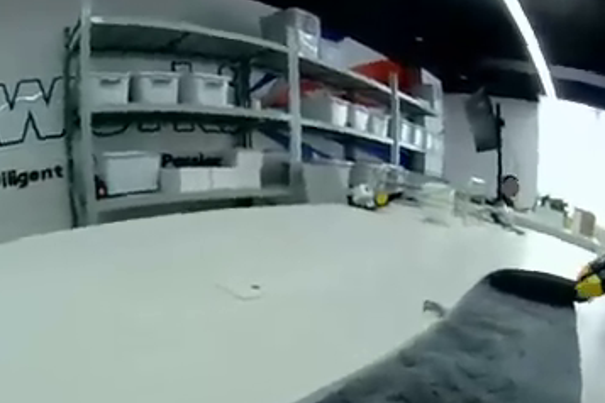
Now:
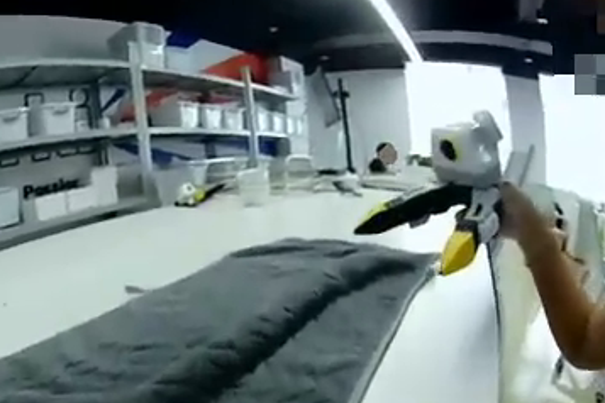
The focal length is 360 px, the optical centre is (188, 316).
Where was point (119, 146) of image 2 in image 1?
[263, 131]
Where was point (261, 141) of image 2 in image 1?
[400, 152]
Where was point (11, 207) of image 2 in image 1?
[149, 173]
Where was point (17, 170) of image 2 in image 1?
[157, 136]
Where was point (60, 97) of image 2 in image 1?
[209, 70]
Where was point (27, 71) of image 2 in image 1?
[180, 37]
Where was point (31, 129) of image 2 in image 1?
[181, 96]
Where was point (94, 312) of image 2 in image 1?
[413, 331]
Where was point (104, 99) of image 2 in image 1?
[253, 80]
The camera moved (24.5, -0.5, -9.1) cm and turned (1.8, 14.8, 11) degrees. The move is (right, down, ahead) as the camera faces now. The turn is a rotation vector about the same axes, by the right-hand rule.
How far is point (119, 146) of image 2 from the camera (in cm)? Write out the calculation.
Same point in image 1: (263, 131)
Lens distortion: too large to triangulate
Estimated depth ≈ 299.9 cm
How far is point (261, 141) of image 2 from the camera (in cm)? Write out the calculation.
Same point in image 1: (400, 152)
Lens distortion: too large to triangulate
Estimated depth ≈ 432.1 cm
